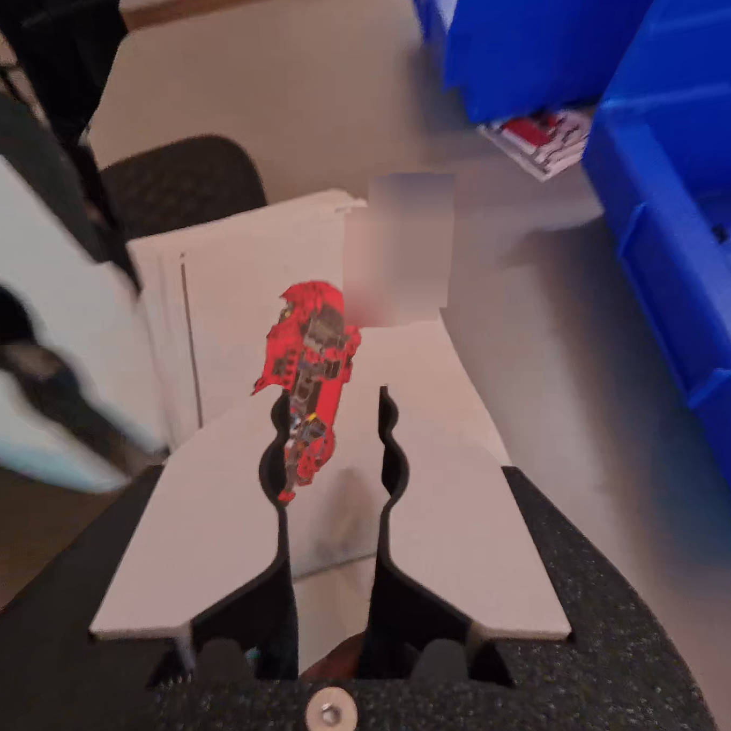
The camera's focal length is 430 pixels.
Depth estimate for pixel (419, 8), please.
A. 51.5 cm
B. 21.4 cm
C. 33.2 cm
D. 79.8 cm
C.
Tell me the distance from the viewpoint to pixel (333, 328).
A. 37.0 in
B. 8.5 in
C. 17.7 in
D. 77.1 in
B.
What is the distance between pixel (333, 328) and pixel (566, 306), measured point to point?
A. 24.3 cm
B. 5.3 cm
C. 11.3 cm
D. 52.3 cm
C.
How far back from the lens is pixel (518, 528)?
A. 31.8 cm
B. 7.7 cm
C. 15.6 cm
B.
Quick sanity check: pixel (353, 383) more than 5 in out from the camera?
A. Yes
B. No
A.
